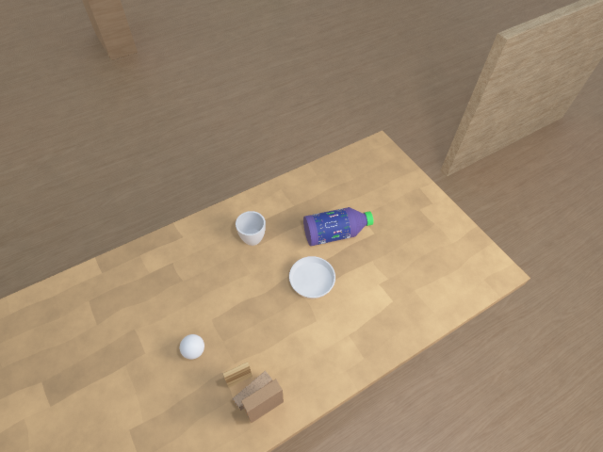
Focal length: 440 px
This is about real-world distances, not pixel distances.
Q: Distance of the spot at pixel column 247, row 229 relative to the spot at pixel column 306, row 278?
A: around 6.7 inches
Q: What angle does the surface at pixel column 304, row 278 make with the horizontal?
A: around 0 deg
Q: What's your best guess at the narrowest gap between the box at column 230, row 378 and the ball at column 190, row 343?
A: around 2.6 inches
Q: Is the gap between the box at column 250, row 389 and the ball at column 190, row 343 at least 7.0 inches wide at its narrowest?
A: no
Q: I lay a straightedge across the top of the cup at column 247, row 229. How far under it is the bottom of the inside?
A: around 1.9 inches
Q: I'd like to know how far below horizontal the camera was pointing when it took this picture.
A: around 56 deg
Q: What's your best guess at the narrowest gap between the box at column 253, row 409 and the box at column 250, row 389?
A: around 0.3 inches
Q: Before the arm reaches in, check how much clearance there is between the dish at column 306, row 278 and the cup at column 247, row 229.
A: around 3.5 inches
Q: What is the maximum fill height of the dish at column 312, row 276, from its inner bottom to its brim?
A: around 0.5 inches
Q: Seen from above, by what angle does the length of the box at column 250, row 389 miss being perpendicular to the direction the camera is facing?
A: around 41 deg
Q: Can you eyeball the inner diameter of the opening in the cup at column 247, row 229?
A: around 2.1 inches
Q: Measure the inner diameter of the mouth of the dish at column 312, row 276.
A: around 3.4 inches
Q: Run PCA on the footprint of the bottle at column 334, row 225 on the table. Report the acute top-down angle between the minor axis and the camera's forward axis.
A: around 15 deg
